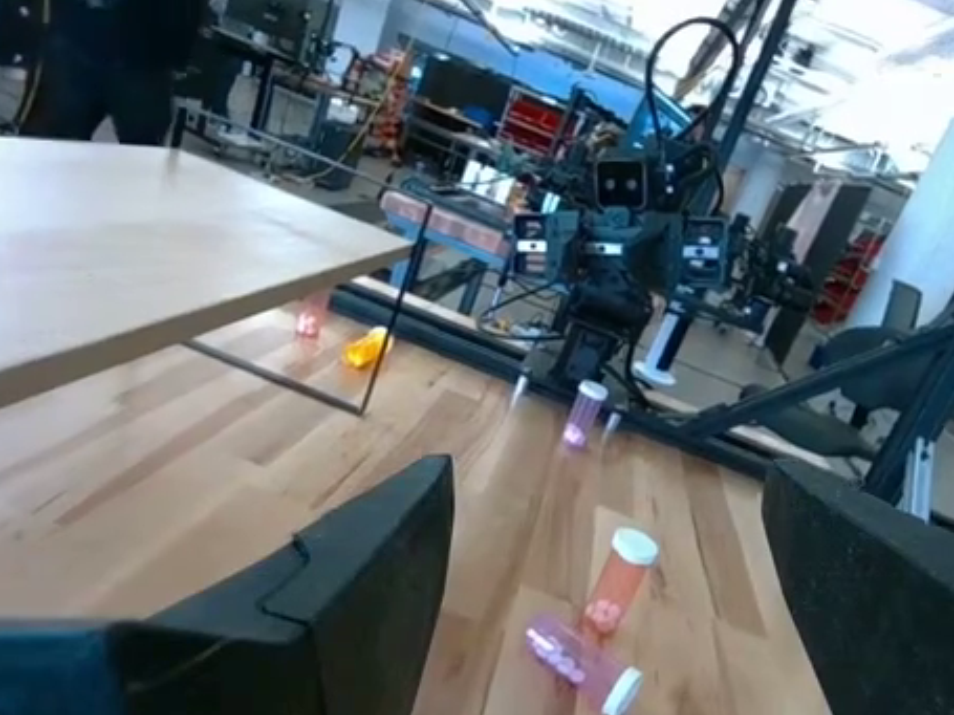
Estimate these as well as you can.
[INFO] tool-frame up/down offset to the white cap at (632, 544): down by 175 millimetres
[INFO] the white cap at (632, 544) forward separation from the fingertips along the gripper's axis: 243 millimetres
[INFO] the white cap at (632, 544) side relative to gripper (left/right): right
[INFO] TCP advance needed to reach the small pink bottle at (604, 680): 197 millimetres
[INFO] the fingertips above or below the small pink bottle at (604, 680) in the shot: above
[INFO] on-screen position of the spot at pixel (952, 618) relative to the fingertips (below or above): below
